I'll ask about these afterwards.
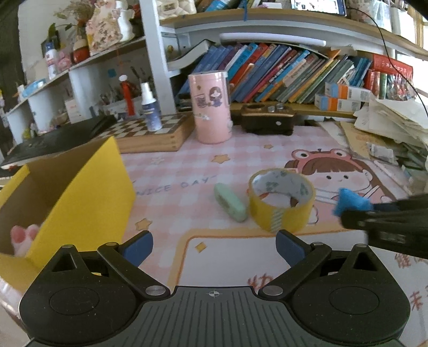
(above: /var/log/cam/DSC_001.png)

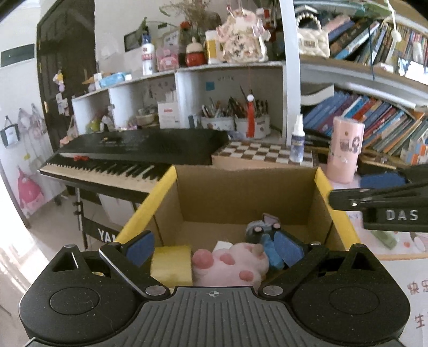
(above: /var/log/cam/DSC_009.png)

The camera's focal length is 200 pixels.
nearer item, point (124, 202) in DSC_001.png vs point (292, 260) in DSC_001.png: Point (292, 260) in DSC_001.png
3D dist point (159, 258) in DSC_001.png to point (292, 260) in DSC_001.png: 16.8 centimetres
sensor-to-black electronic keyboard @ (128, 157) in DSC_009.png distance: 62.5 centimetres
